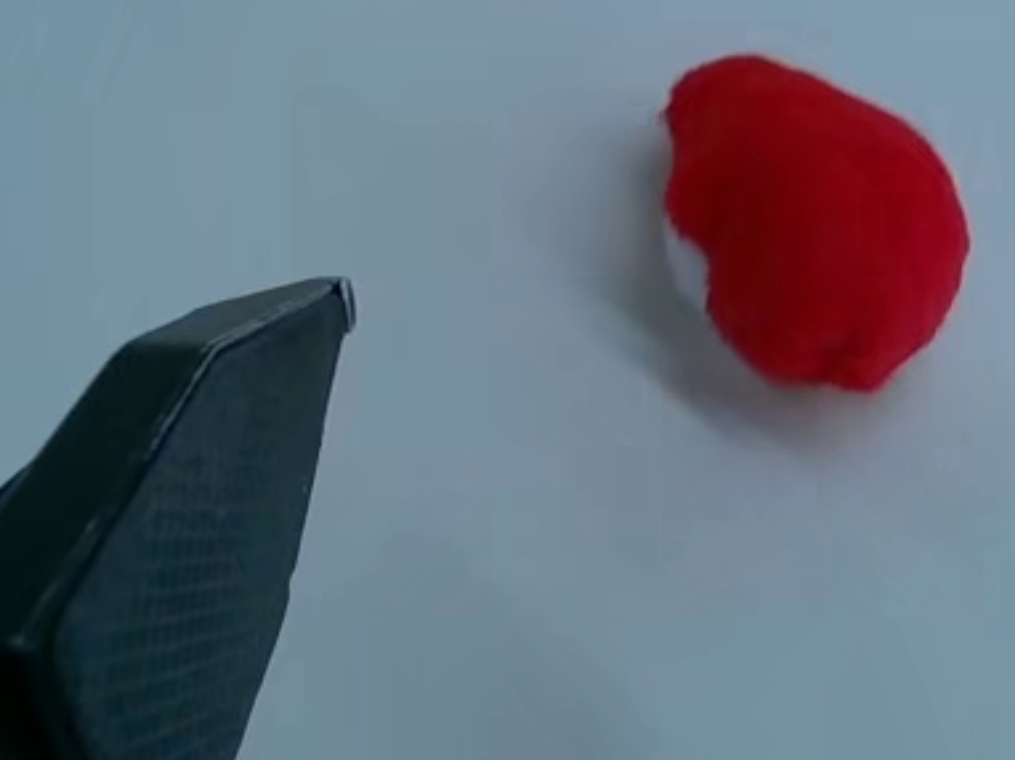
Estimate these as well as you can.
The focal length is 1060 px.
> The red toy near 819,221: how wide, in cm?
It measures about 5.1 centimetres.
